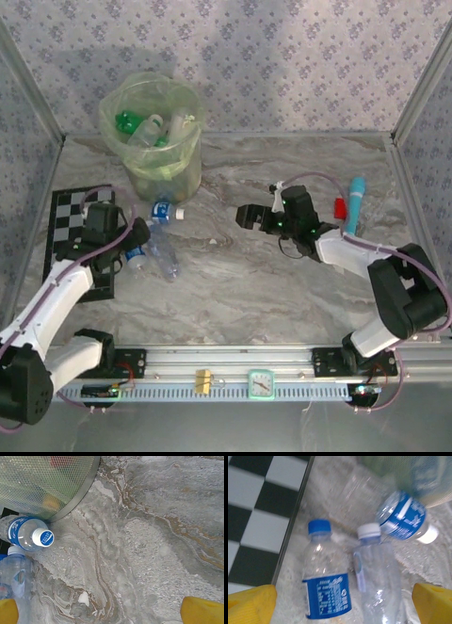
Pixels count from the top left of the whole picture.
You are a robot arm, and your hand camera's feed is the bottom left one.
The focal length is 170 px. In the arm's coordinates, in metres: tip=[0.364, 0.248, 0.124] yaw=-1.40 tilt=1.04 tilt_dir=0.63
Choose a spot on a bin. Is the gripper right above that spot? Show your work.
Bin: at (33, 475)
Where the gripper would land: (162, 611)
Offset right in the picture ≈ -0.112 m
Offset up in the picture ≈ 0.180 m
Picture right, in the arm's axes = (cos(yaw), sin(yaw)) = (cos(-1.40), sin(-1.40)) = (0.170, -0.985)
Picture up, in the arm's axes = (-sin(yaw), cos(yaw)) = (0.985, 0.170)
Move = offset right * picture right + offset up * picture up = -0.112 * (0.170, -0.985) + 0.180 * (0.985, 0.170) = (0.158, 0.141) m
Goal = tip + move = (0.364, 0.248) + (0.158, 0.141) = (0.522, 0.389) m
Distance to move = sqrt(0.158^2 + 0.141^2) = 0.212 m
Lined up (within 0.02 m)? 0.212 >= 0.02, so no
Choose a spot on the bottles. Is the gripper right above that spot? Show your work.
Bottles: at (25, 532)
Where the gripper would land: (162, 611)
Offset right in the picture ≈ -0.183 m
Offset up in the picture ≈ 0.131 m
Picture right, in the arm's axes = (cos(yaw), sin(yaw)) = (cos(-1.40), sin(-1.40)) = (0.170, -0.985)
Picture up, in the arm's axes = (-sin(yaw), cos(yaw)) = (0.985, 0.170)
Move = offset right * picture right + offset up * picture up = -0.183 * (0.170, -0.985) + 0.131 * (0.985, 0.170) = (0.098, 0.203) m
Goal = tip + move = (0.364, 0.248) + (0.098, 0.203) = (0.462, 0.451) m
Distance to move = sqrt(0.098^2 + 0.203^2) = 0.225 m
Lined up (within 0.02 m)? 0.225 >= 0.02, so no
